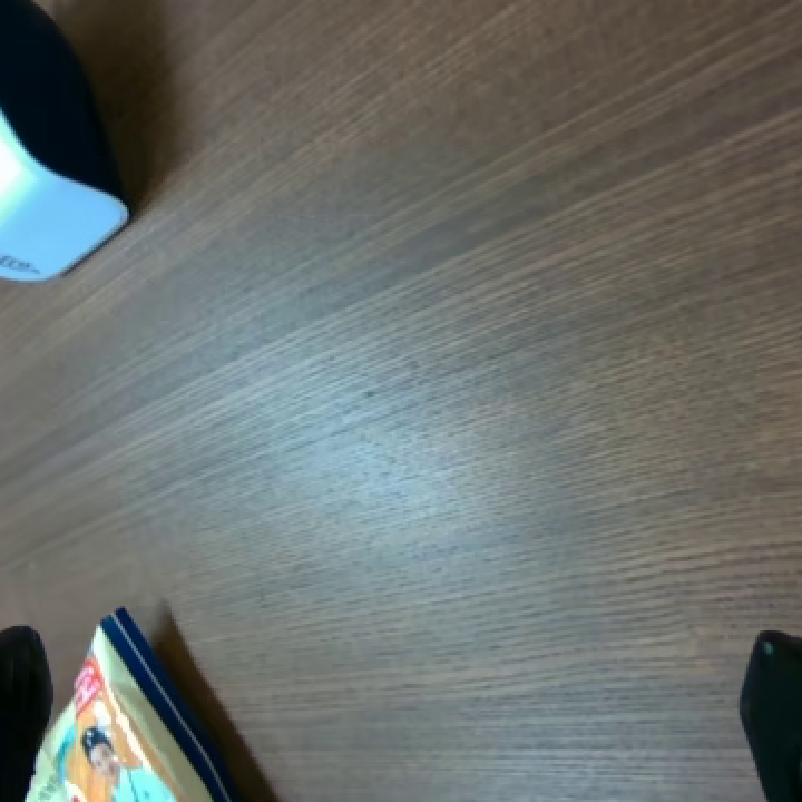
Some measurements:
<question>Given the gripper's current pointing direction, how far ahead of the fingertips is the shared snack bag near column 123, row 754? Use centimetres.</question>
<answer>16 centimetres</answer>
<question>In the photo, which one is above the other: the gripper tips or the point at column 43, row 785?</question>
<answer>The gripper tips</answer>
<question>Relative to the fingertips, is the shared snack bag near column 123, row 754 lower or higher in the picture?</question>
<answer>Lower</answer>
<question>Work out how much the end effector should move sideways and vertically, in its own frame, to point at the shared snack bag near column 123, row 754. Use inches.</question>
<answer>Left by 5 inches; down by 8 inches</answer>
